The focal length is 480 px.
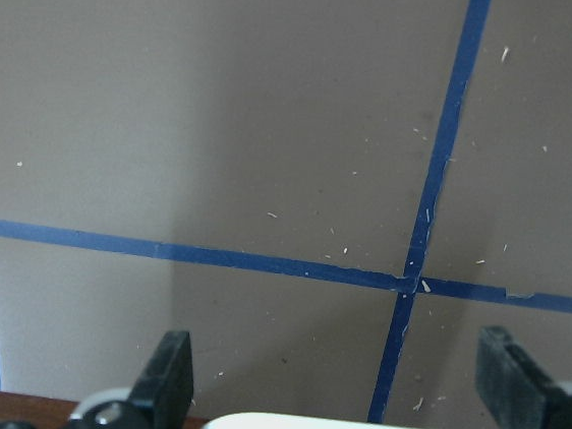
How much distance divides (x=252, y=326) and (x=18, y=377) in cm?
15.2

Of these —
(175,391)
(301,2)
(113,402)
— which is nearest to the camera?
(113,402)

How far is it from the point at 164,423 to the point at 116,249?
0.539 ft

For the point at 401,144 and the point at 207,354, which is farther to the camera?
the point at 207,354

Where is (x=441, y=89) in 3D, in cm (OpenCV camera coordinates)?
(7.6, -6.1, 23.1)

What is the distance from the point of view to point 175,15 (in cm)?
22.7

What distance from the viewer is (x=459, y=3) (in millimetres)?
218

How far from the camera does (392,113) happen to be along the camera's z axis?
0.23 m

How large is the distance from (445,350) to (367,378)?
0.05 metres

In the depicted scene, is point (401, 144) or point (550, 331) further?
point (550, 331)

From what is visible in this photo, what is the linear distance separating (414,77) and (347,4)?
0.05m

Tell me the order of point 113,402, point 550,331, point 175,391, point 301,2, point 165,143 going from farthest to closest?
1. point 550,331
2. point 165,143
3. point 301,2
4. point 175,391
5. point 113,402

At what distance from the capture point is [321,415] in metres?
0.29

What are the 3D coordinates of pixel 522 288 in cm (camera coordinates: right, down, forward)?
(13.2, 4.1, 26.1)

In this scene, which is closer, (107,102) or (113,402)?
(113,402)

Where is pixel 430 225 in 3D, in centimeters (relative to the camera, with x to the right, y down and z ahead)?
(7.7, 0.6, 25.3)

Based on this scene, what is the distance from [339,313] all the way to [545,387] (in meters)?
0.17

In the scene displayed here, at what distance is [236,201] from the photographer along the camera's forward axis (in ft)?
0.83

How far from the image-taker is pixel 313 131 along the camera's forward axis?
0.789 feet

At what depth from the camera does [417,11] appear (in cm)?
22.0

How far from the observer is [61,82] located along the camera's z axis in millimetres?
240

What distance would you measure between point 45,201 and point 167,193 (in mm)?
67

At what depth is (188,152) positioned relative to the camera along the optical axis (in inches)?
9.75
